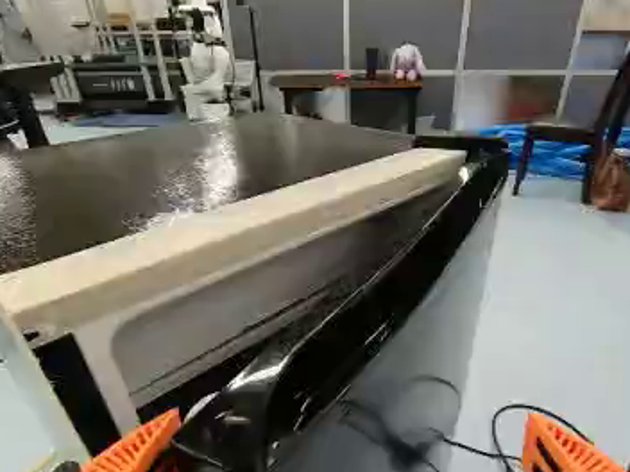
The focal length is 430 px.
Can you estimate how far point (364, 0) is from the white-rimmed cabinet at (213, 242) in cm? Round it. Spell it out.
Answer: three hundred forty-seven centimetres
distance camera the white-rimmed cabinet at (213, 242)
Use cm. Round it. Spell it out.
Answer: twenty-eight centimetres
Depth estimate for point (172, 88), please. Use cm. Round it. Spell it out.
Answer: five hundred forty-nine centimetres
